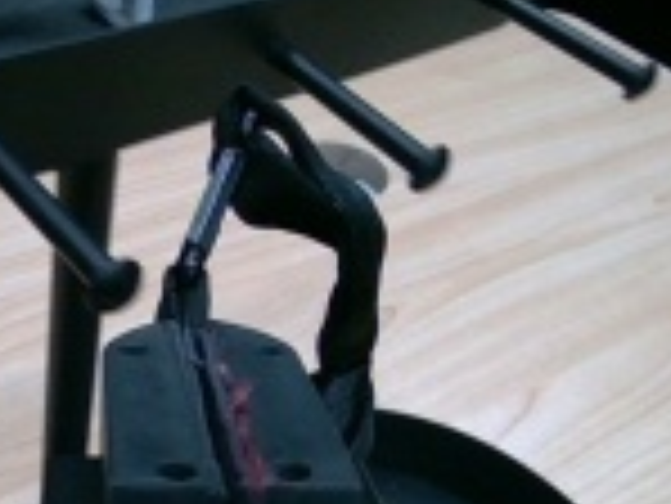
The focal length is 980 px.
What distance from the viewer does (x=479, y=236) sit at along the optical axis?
1.572 ft

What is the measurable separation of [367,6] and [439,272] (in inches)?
10.17

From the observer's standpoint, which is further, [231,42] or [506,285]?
[506,285]

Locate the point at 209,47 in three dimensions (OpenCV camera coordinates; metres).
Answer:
(-0.023, -0.036, 0.176)

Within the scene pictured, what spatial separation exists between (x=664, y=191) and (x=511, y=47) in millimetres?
143

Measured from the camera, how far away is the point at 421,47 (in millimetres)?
229

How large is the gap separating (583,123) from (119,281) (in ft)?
1.64

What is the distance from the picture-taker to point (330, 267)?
1.442ft

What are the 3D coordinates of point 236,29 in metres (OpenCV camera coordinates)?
(-0.018, -0.039, 0.179)

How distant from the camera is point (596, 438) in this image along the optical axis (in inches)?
15.53

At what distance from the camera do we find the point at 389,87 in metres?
0.57

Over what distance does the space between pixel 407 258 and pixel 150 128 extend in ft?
0.95

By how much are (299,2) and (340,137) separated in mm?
334

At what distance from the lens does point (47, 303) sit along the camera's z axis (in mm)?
383

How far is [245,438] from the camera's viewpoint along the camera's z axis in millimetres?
89

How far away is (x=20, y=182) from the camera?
0.441 feet

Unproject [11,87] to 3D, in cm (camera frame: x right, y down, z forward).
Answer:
(-5.0, -2.6, 14.7)

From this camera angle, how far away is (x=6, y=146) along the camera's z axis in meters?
0.15

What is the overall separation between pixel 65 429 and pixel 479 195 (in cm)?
31.6
